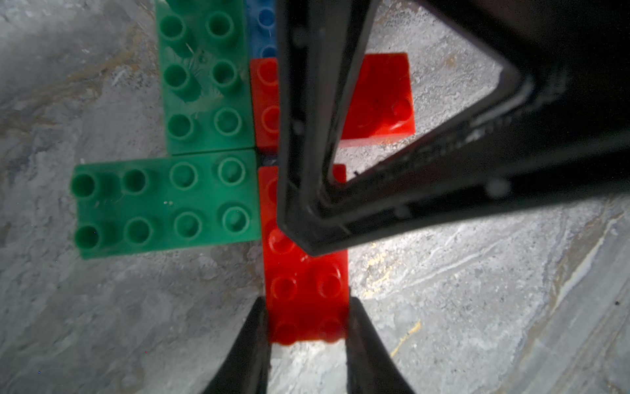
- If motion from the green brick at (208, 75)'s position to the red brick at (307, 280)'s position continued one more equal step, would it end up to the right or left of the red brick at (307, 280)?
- Right.
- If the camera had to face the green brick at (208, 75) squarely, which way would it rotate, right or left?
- Left.
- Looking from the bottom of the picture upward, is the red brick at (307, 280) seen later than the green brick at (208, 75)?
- No.
